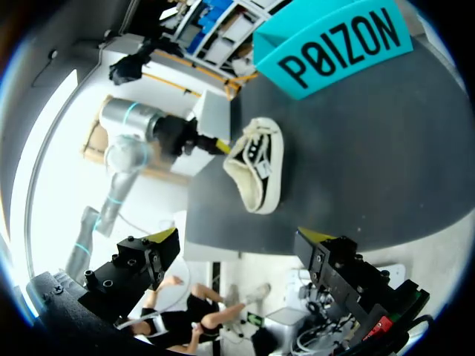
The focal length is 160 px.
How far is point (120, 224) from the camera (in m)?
1.169
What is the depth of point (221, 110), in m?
0.678
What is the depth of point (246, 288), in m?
1.267
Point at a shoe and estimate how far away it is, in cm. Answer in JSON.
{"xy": [257, 165], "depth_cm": 33.5}
